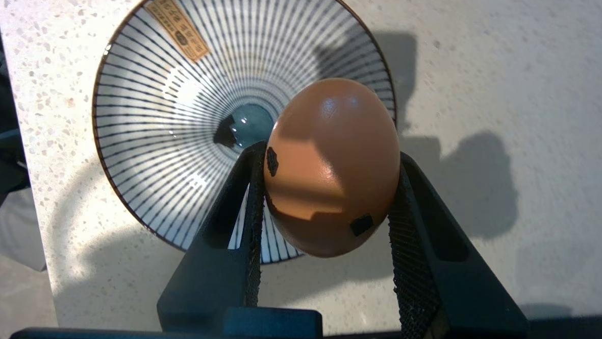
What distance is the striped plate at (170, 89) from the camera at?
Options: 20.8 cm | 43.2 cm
20.8 cm
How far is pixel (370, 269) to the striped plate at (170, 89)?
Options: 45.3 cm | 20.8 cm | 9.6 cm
20.8 cm
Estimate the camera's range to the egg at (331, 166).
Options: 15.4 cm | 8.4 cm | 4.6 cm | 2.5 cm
8.4 cm
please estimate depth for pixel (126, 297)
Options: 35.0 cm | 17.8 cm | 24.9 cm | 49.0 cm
24.9 cm
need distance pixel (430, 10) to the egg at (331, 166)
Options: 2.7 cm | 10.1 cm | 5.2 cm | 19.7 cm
19.7 cm
